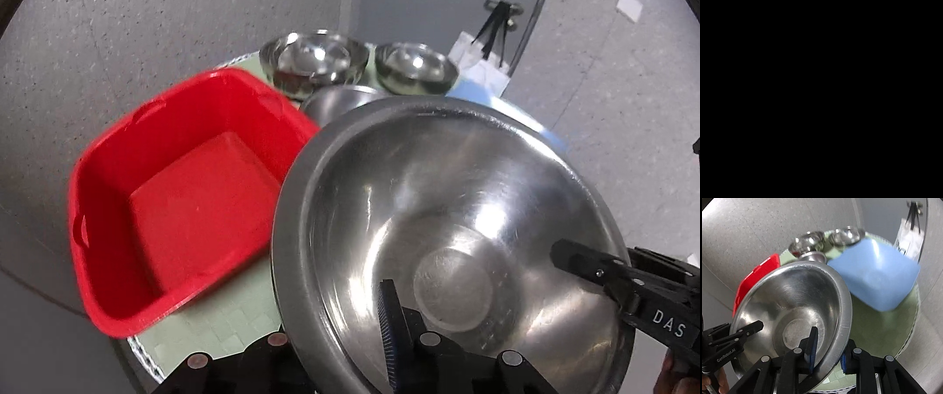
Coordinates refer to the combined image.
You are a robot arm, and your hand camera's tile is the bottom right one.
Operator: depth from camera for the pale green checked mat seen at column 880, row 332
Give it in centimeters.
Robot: The depth is 15.6cm.
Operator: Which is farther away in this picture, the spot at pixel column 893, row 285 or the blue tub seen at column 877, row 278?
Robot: The blue tub seen at column 877, row 278 is further.
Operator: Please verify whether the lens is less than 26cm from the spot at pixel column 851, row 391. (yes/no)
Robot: yes
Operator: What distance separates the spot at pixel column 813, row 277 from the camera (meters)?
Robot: I'd estimate 0.152m.
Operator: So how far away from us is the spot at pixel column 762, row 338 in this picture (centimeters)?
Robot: It's about 16.2cm away.
